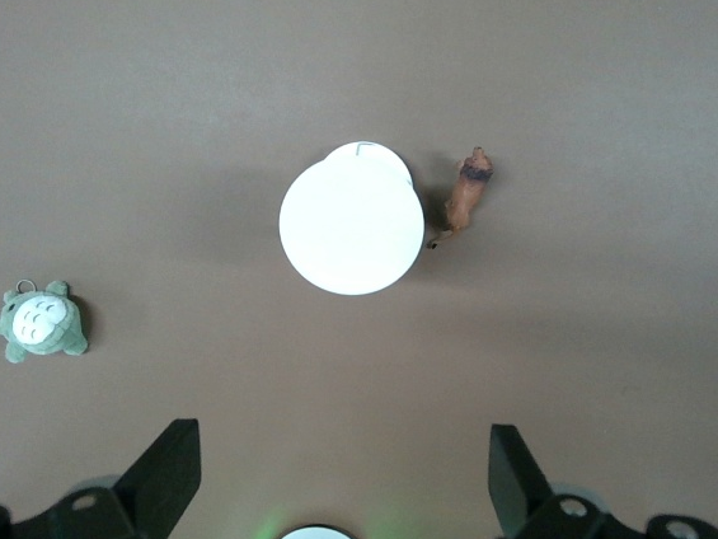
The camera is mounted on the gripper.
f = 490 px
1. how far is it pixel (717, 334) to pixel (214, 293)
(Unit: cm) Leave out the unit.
65.8
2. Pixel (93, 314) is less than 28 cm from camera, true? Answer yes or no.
no
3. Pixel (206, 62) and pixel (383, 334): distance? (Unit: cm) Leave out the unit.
39.8
